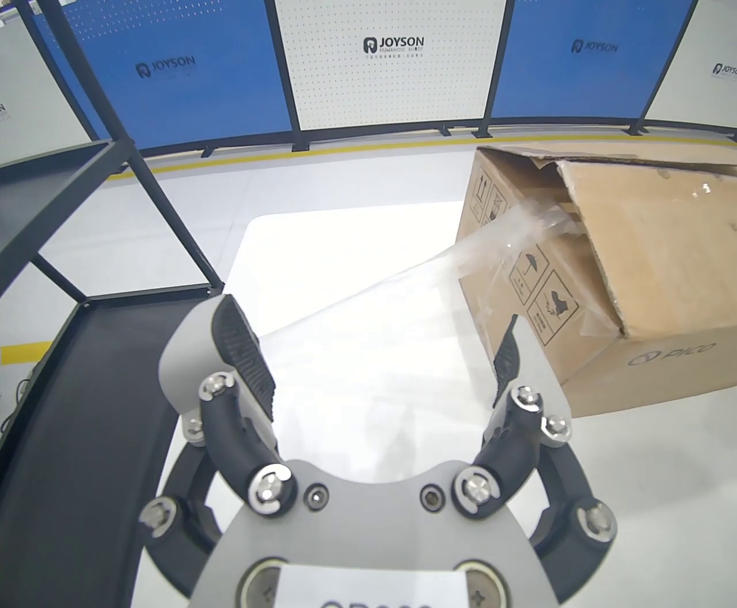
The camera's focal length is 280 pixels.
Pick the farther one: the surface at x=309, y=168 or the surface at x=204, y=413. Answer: the surface at x=309, y=168
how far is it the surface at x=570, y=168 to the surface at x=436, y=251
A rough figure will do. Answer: 249 millimetres
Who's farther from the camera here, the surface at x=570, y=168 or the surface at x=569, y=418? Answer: the surface at x=570, y=168
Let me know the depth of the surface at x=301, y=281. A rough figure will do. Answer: 391 millimetres
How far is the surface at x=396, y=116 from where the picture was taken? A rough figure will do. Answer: 2063 millimetres
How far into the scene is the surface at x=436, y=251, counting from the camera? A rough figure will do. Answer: 415 millimetres
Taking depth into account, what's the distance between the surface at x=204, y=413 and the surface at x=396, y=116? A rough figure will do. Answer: 2483 millimetres
